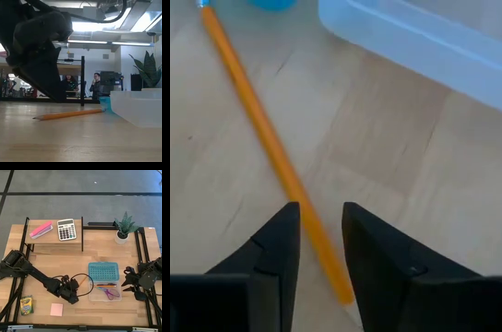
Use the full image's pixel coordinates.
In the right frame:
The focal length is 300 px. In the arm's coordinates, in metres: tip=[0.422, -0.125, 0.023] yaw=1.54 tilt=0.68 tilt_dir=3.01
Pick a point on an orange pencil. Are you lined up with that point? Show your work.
Orange pencil: at (272, 147)
Spot straight below the gripper: (311, 229)
Offset right in the image ≈ -0.018 m
Offset up in the image ≈ 0.037 m
Image right, in the arm's axes = (cos(yaw), sin(yaw)) = (cos(1.54), sin(1.54)) = (0.031, 1.000)
Image up, in the arm's axes = (-sin(yaw), cos(yaw)) = (-1.000, 0.031)
Move = offset right × image right + offset up × image up = -0.018 × (0.031, 1.000) + 0.037 × (-1.000, 0.031) = (-0.038, -0.017) m
New position = tip + move = (0.422, -0.125) + (-0.038, -0.017) = (0.384, -0.142) m
Length of the move = √((-0.038)² + (-0.017)²) = 0.042 m
Lined up (within 0.02 m)? 0.042 ≥ 0.02, so no
